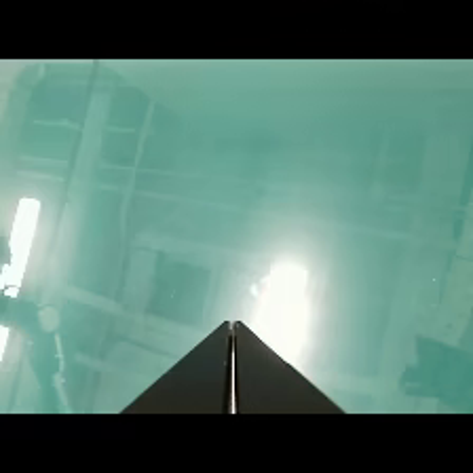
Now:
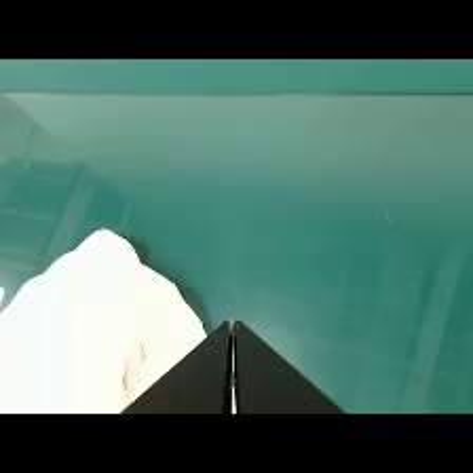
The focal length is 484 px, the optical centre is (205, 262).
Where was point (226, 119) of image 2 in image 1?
out of view
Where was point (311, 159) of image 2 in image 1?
out of view
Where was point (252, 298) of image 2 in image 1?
[253, 175]
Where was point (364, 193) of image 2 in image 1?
out of view
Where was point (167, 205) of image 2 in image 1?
[147, 74]
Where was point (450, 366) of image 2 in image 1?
out of view
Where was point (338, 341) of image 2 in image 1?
[358, 214]
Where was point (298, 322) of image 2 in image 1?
[309, 196]
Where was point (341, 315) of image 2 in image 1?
[360, 183]
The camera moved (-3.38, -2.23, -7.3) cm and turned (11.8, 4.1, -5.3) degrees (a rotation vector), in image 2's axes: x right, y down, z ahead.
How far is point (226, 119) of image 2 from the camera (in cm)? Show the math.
Same point in image 1: out of view, so can't triangulate
Depth by eye: about 57.6 cm
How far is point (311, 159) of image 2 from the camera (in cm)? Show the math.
Same point in image 1: out of view, so can't triangulate
Depth by eye: about 51.8 cm
